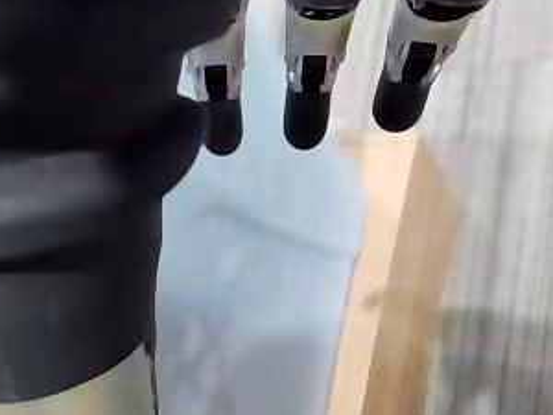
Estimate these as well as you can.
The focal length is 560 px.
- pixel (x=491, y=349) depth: 23.2 inches
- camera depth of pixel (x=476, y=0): 5.0 inches
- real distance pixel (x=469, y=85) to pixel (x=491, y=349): 11.8 inches
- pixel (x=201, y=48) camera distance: 5.4 inches
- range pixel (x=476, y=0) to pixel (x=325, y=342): 14.7 inches
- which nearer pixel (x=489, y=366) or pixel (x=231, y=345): Pixel (x=231, y=345)
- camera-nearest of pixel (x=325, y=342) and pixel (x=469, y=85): Pixel (x=325, y=342)
